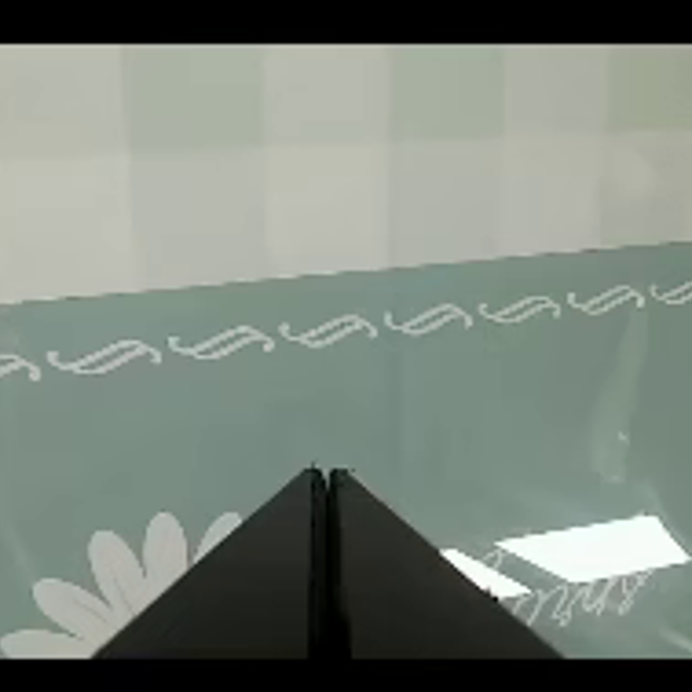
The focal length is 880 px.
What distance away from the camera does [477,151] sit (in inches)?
11.20

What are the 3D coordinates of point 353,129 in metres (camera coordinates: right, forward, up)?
(0.002, 0.268, 0.065)

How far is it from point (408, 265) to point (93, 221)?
0.327 ft

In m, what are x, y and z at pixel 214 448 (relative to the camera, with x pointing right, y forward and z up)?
(-0.042, 0.279, -0.033)

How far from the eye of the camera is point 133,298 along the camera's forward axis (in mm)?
258

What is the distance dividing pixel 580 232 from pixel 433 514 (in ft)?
0.367

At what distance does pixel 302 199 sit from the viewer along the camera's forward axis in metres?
0.268

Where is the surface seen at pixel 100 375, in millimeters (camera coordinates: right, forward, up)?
(-73, 261, -9)

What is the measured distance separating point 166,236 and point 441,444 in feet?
0.395

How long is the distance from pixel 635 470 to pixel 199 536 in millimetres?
171

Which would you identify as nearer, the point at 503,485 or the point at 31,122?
the point at 31,122

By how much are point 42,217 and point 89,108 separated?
3.3cm

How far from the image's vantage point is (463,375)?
30.5 cm

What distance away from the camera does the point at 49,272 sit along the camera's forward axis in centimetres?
24.8

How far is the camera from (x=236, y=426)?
28.0 cm

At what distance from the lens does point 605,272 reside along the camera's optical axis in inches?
12.41

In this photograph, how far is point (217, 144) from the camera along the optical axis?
25.5 cm

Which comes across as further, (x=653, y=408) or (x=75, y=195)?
(x=653, y=408)

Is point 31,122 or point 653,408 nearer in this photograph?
point 31,122

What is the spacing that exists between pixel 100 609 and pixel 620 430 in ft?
0.652

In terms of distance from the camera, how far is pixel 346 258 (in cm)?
27.8
